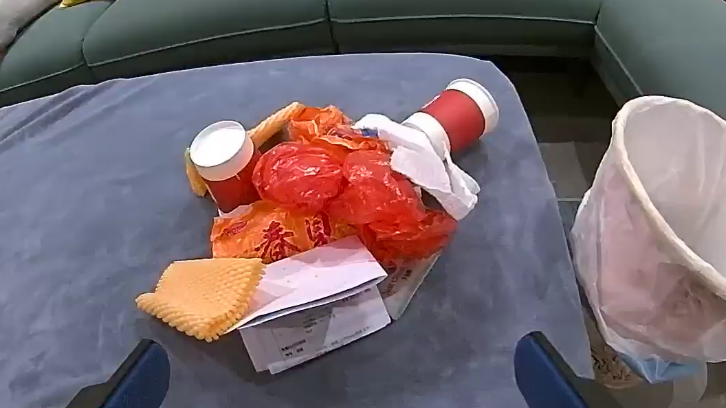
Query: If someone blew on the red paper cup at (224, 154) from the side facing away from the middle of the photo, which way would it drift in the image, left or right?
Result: right
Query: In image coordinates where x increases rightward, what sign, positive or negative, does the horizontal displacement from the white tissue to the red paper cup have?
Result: negative
